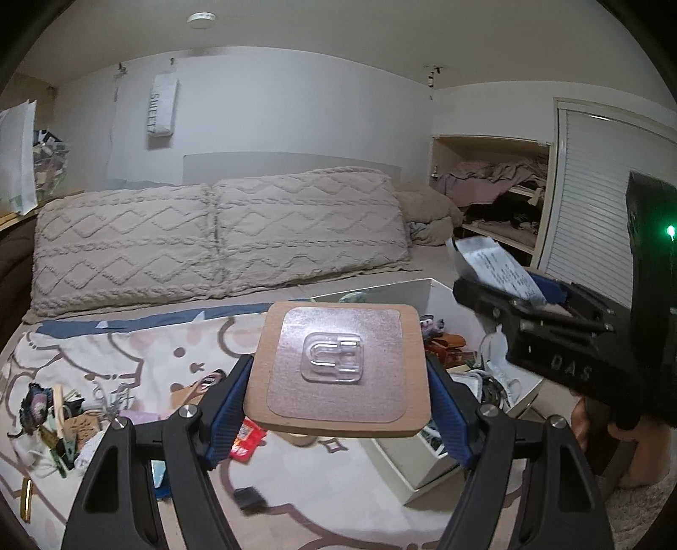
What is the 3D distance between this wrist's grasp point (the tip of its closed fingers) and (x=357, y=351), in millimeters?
29

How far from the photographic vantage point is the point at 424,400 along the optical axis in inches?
3.54

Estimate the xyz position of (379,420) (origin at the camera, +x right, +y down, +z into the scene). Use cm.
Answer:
(1.6, 4.8, 8.6)

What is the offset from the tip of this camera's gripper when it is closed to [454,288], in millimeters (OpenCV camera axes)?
(74, -36, 20)

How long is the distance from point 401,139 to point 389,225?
76.6 cm

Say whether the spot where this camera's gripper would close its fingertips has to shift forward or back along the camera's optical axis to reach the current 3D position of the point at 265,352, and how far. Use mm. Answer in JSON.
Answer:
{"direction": "back", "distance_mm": 25}

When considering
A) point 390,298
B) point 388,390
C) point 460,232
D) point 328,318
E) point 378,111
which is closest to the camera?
point 388,390

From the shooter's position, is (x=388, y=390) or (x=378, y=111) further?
(x=378, y=111)

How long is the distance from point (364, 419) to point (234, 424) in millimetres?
48

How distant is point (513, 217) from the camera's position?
1.13m

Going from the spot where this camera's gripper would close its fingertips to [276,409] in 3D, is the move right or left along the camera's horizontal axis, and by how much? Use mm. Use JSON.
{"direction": "left", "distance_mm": 22}

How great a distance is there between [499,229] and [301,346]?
55.17 inches

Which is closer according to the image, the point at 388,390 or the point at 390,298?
the point at 388,390

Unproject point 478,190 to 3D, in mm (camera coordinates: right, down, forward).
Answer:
(740, -517, 1129)

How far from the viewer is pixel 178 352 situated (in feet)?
1.30

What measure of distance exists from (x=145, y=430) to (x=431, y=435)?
27.2 cm

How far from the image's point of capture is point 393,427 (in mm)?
84

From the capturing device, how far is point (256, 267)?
28.06 inches

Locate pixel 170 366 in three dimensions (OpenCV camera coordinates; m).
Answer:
(-0.284, 0.131, 0.367)

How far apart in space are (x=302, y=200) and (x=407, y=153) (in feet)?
3.02

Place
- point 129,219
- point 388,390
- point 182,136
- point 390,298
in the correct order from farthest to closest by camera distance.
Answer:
point 182,136, point 129,219, point 390,298, point 388,390

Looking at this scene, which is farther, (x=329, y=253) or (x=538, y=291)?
(x=329, y=253)

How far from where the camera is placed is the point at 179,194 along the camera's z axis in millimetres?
649

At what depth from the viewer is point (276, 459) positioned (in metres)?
0.26

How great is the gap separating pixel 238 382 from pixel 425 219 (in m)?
1.22

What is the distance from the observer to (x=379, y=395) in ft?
0.30

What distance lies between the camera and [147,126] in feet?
2.46
